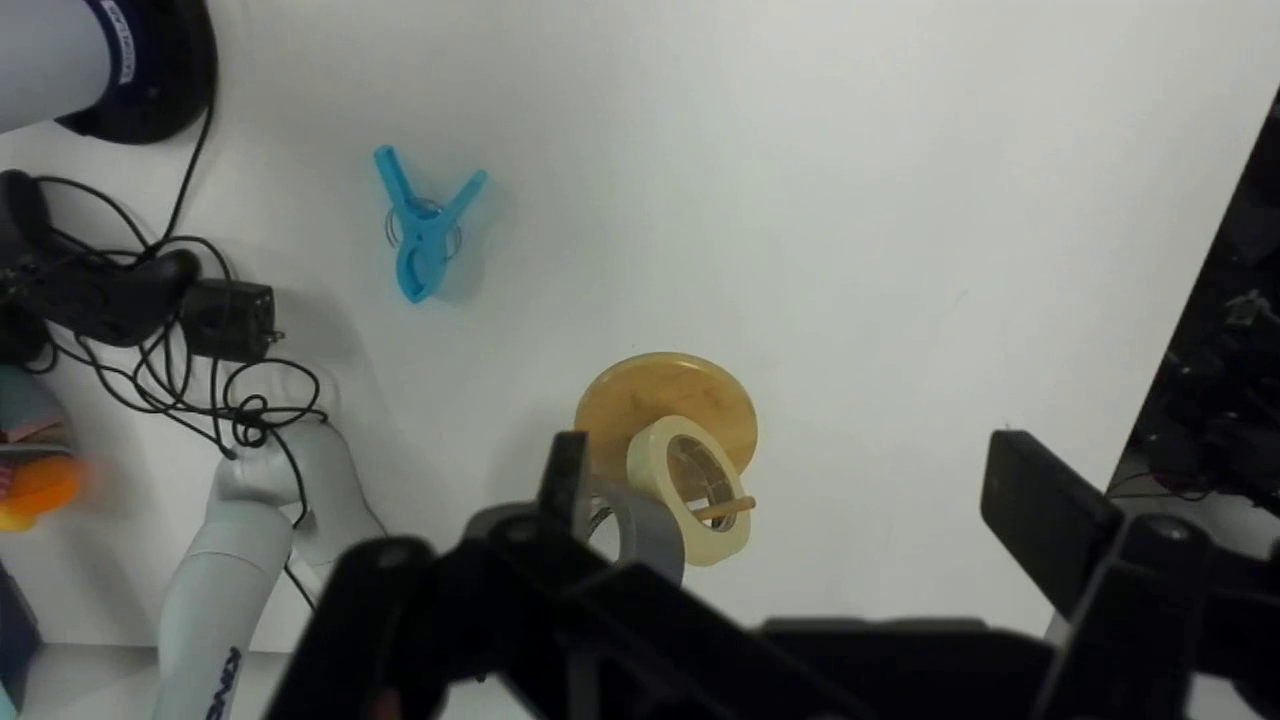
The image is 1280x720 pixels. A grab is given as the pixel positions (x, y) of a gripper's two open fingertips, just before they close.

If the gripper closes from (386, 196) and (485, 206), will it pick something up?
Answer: Yes

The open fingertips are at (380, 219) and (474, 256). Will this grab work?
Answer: Yes

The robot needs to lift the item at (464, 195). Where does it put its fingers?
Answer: [[394, 234], [473, 227]]

